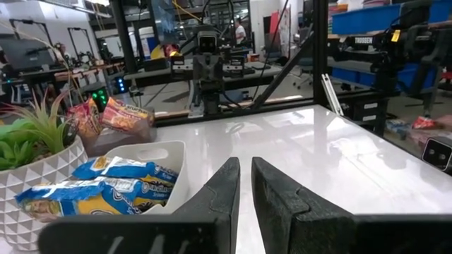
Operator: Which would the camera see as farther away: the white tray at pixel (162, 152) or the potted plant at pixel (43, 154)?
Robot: The white tray is deeper.
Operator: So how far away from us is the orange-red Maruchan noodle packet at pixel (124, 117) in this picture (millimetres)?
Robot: Roughly 593 millimetres.
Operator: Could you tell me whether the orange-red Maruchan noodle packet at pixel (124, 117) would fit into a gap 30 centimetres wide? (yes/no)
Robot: Yes.
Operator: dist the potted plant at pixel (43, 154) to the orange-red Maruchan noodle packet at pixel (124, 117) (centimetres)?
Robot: Roughly 29 centimetres.
